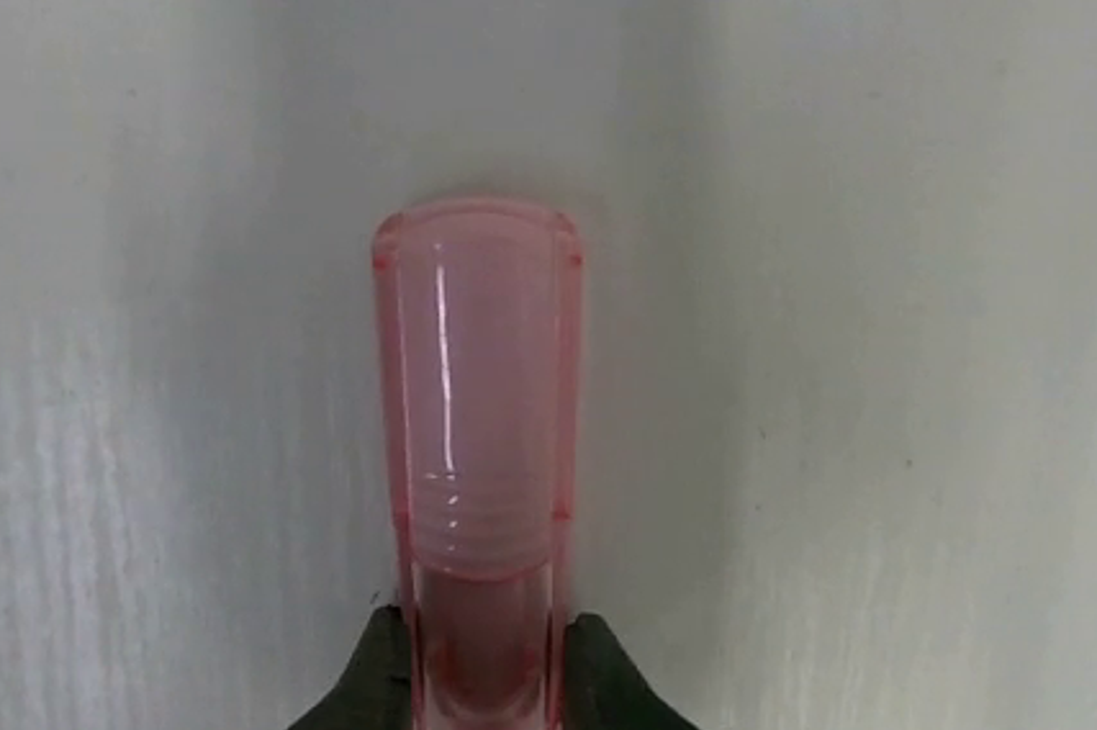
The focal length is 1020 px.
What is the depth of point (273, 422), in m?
0.14
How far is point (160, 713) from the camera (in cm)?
15.2
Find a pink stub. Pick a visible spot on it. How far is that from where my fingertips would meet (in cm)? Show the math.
Where the fingertips would meet: at (492, 640), depth ≈ 14.9 cm
Pink stub: at (473, 273), depth ≈ 12.4 cm
Ahead = object depth - fingertip depth = 12.4 - 14.9 = -2.5 cm
Right of the fingertips ≈ -0.2 cm
Down from the fingertips ≈ -4.8 cm
Total distance = √(ahead² + right² + down²) = √((-2.5)² + (-0.2)² + (-4.8)²) = 5.4 cm
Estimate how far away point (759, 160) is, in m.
0.13
